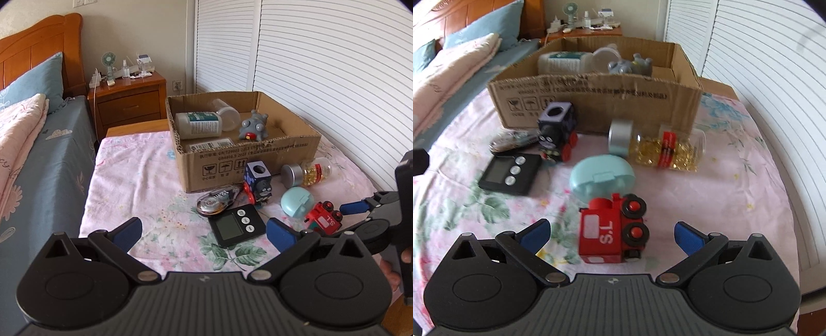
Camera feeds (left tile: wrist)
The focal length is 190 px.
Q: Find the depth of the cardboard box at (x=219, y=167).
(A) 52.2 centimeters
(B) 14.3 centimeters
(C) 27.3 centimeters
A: (C) 27.3 centimeters
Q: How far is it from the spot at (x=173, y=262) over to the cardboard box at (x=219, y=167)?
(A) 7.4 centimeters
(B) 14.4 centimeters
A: (B) 14.4 centimeters
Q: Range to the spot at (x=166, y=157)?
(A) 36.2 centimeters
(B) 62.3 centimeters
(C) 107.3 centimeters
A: (A) 36.2 centimeters
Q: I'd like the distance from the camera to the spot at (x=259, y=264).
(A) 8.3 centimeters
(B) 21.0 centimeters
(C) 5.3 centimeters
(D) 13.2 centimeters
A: (B) 21.0 centimeters
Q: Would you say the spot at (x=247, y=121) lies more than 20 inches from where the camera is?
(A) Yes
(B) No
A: (B) No
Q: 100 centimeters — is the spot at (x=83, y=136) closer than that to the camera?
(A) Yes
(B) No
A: (A) Yes
